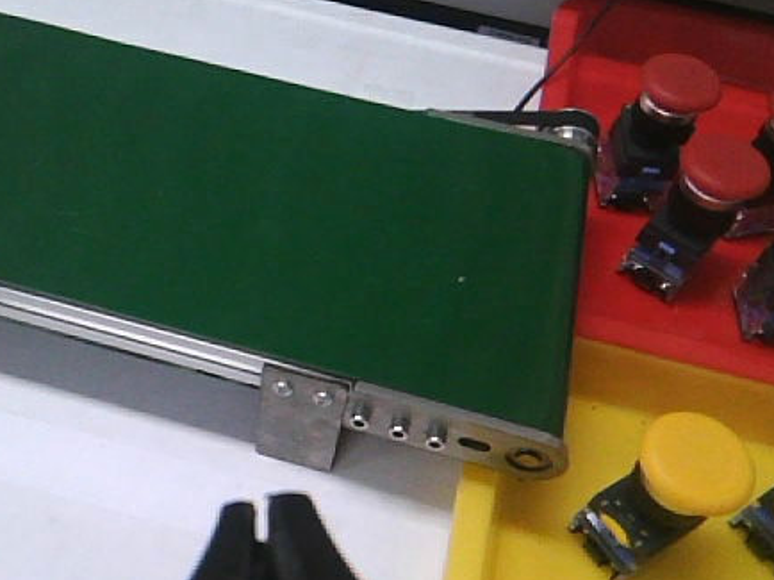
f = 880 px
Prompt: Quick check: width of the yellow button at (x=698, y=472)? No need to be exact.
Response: 36mm

